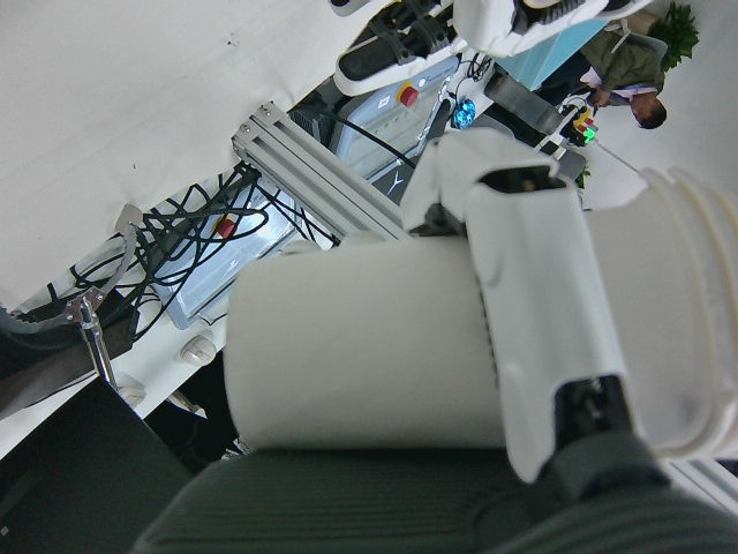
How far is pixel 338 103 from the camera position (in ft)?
2.298

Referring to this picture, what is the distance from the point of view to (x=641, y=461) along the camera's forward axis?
74 millimetres

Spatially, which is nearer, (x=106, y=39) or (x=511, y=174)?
(x=511, y=174)

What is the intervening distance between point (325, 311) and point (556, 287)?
5.1 centimetres

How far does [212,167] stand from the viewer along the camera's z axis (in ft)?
1.924

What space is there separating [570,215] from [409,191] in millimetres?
52

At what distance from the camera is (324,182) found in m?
0.566

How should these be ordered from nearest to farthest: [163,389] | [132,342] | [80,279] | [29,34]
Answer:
[29,34] < [80,279] < [132,342] < [163,389]

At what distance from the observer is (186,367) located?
3.381 feet

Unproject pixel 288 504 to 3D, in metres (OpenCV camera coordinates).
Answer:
(-0.014, 0.040, 0.095)

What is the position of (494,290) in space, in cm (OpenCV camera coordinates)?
(2.0, 0.2, 8.9)

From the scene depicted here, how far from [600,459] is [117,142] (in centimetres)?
48.0

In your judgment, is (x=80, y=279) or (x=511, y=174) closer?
(x=511, y=174)

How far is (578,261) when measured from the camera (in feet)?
0.276

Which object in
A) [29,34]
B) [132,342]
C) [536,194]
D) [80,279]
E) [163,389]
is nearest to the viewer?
[536,194]

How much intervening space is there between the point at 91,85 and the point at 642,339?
1.402ft

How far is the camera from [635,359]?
0.105 meters

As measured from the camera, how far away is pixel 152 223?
0.598 metres

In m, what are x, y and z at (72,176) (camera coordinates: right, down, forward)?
(-0.250, -0.088, 0.448)

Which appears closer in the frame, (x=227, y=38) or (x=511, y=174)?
(x=511, y=174)

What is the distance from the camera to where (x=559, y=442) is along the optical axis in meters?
0.080

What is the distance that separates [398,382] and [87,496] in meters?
0.623

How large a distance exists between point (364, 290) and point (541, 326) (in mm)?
45
